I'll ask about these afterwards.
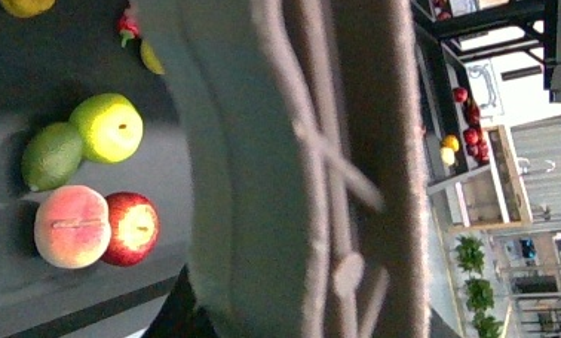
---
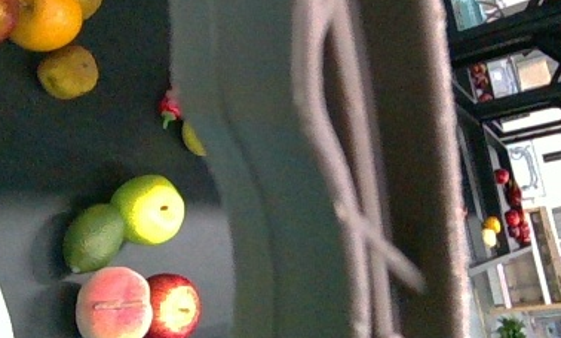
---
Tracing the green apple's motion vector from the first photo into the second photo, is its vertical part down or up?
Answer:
down
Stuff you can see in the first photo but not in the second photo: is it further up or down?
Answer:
down
